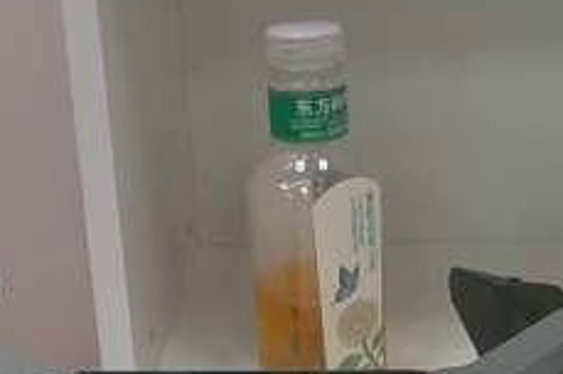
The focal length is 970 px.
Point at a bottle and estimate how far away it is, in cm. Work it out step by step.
Location: (311, 210)
Edges: (247, 198), (377, 194)
Size in the image = √((377 - 247)² + (198 - 194)²) = 130 px
True size ≈ 6.8 cm
Depth = focal length × true size / size in the image = 970 × 6.8 / 130 = 50.7 cm
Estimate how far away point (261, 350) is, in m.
0.541
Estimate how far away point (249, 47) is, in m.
0.702
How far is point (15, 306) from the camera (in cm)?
80.1
